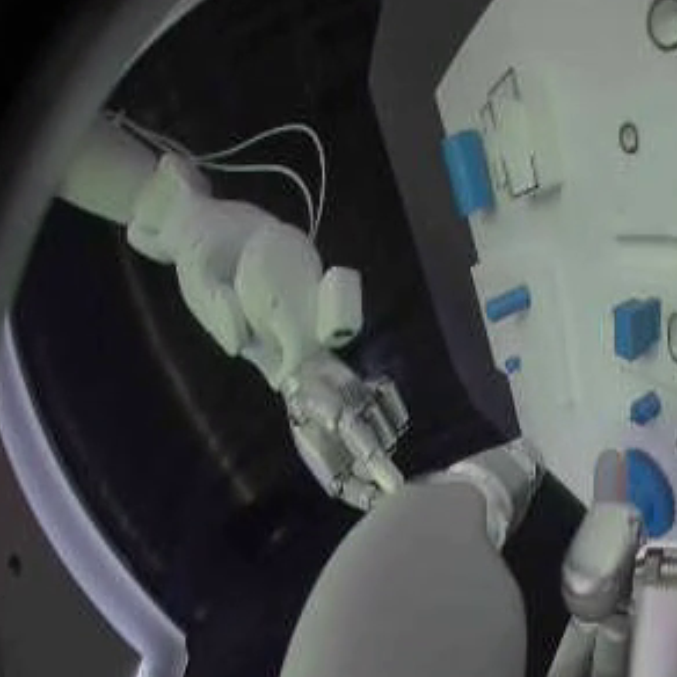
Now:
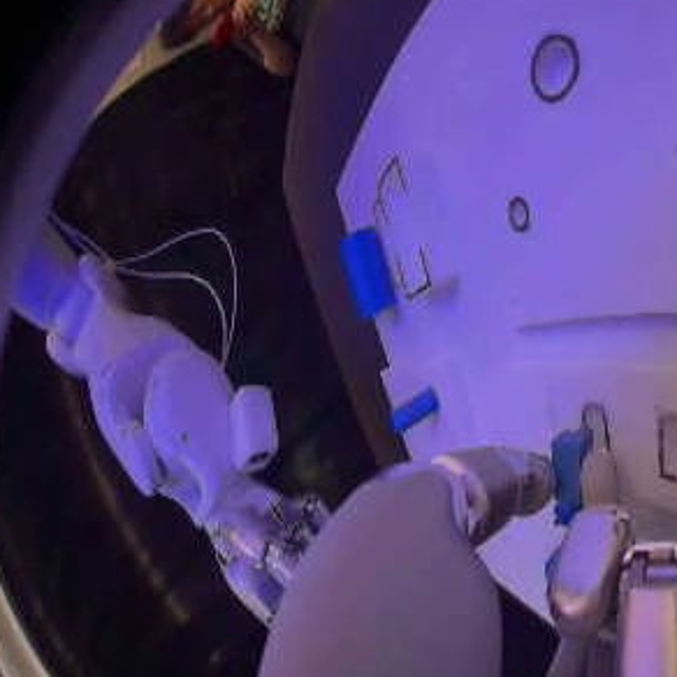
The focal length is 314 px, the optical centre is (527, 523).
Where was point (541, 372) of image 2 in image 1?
[635, 278]
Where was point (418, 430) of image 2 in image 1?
[506, 323]
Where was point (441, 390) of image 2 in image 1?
[535, 287]
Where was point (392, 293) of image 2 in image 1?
[493, 193]
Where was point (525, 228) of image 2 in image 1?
[633, 151]
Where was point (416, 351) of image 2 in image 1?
[513, 248]
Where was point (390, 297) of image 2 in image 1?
[490, 197]
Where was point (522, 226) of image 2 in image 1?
[631, 148]
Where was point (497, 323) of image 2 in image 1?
[598, 230]
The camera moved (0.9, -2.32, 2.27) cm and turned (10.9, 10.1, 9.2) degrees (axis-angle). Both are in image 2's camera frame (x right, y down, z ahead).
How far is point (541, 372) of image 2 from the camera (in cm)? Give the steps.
Same point in image 1: (635, 278)
Lens distortion: too large to triangulate
Estimated depth ~ 14.9 cm
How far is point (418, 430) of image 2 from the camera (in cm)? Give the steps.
Same point in image 1: (506, 323)
Lens distortion: too large to triangulate
Estimated depth ~ 29.6 cm
